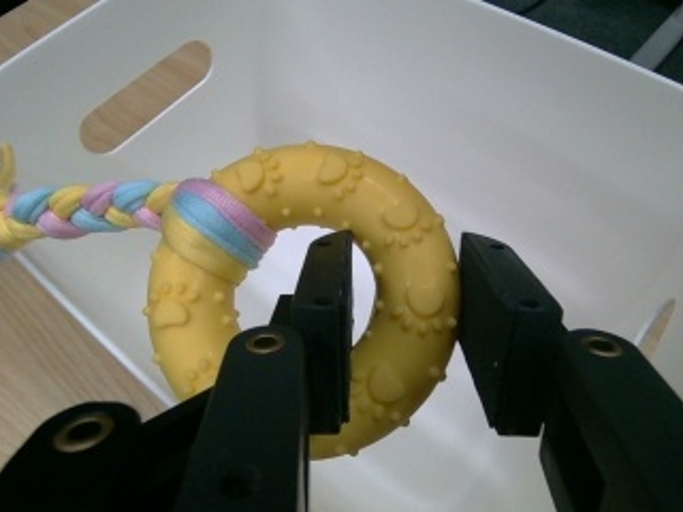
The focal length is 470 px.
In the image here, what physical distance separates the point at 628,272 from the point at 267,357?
20.9cm

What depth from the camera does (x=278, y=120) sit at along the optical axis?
1.042ft

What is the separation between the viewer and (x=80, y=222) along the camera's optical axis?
127 mm

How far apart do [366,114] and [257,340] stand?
0.763 feet

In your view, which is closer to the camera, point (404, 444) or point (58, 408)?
point (404, 444)

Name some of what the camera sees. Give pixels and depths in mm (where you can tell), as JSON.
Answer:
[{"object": "yellow rubber ring toy", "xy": [387, 280]}, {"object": "white plastic tub", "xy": [602, 139], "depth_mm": 186}]

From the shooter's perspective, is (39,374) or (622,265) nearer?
(622,265)

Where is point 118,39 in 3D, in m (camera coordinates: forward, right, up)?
(0.216, -0.101, 0.099)

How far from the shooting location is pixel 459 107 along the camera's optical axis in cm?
22.8

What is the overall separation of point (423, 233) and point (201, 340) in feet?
0.165

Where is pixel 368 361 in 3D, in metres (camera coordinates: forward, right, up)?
(0.095, 0.006, -0.022)

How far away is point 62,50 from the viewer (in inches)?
7.92

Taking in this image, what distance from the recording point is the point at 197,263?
9.8cm

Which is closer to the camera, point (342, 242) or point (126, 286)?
point (342, 242)

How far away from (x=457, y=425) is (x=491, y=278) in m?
0.190

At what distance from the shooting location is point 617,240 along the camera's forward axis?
0.210m

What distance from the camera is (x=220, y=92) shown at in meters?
0.276

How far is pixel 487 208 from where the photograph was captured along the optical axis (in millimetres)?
266
